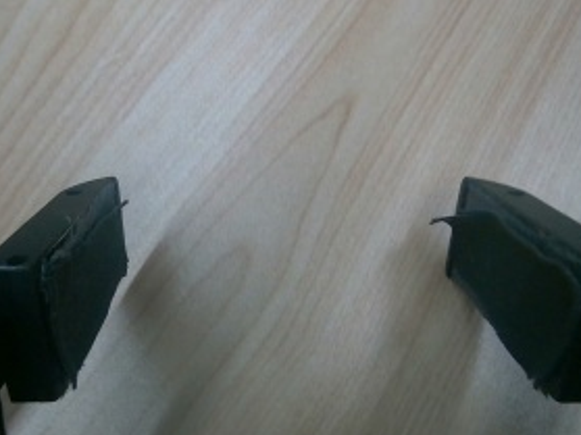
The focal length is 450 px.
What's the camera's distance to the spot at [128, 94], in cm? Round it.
It's about 12 centimeters away.
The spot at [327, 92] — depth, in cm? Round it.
Maybe 12 centimeters.
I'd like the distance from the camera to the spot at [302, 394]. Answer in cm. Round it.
About 10 centimeters from the camera.
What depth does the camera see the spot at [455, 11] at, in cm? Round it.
I'd say 13 centimeters.
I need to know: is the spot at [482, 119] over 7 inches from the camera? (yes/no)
no
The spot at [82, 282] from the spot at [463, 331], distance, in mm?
~79 millimeters
